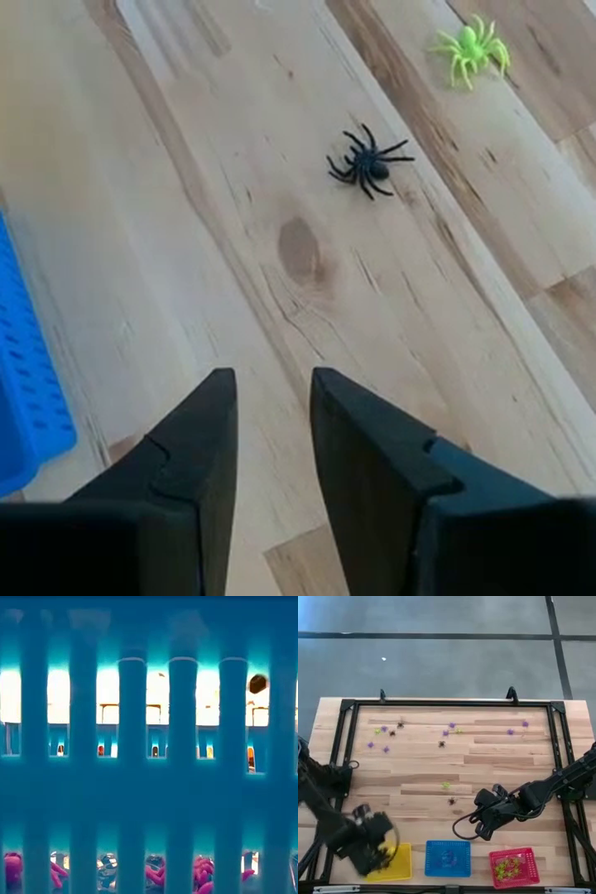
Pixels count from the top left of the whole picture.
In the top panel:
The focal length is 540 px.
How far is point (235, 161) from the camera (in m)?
0.245
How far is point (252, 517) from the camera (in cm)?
21.1
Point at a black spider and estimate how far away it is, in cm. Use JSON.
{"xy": [366, 160], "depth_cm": 22.8}
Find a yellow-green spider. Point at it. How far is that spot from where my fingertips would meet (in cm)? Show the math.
Where the fingertips would meet: at (280, 389), depth ≈ 10.9 cm
Yellow-green spider: at (471, 49), depth ≈ 22.8 cm
Forward = object depth - fingertip depth = 22.8 - 10.9 = 11.9 cm
Right of the fingertips ≈ 9.3 cm
Down from the fingertips ≈ -12.5 cm
Total distance = √(forward² + right² + down²) = √(11.9² + 9.3² + (-12.5)²) = 19.6 cm
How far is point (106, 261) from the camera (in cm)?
24.9
